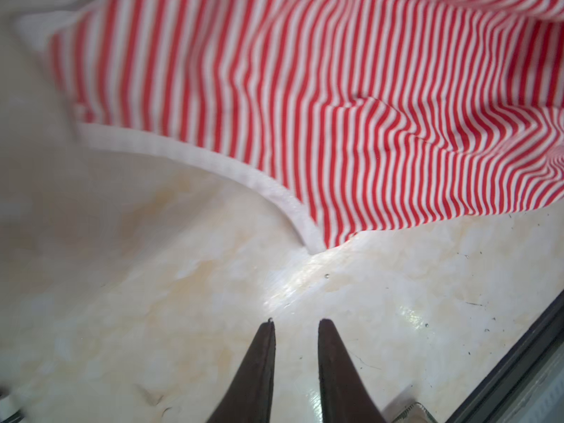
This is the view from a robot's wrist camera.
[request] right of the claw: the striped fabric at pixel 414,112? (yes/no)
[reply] yes
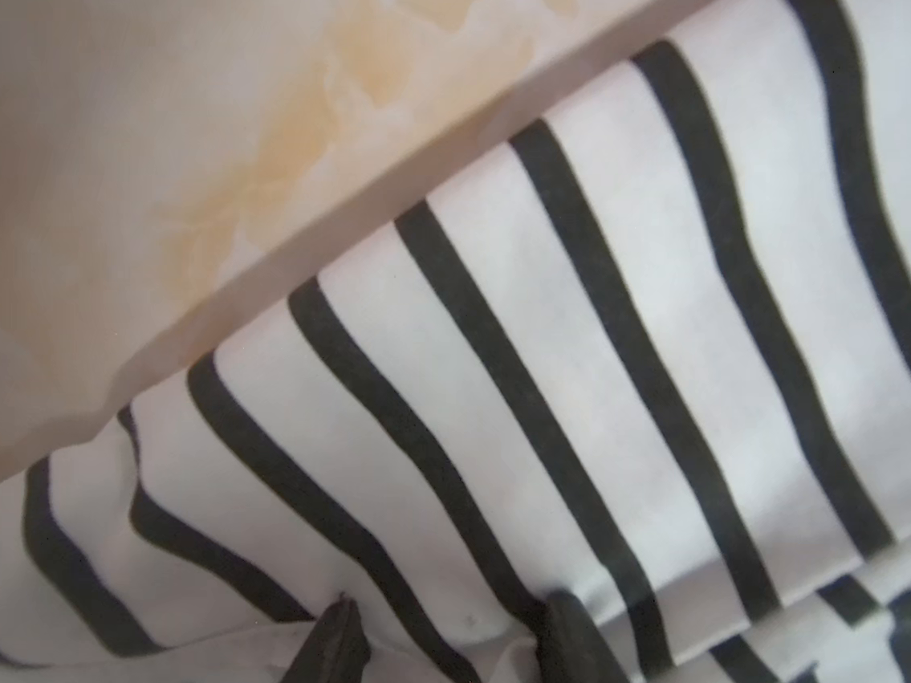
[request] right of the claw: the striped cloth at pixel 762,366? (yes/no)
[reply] yes
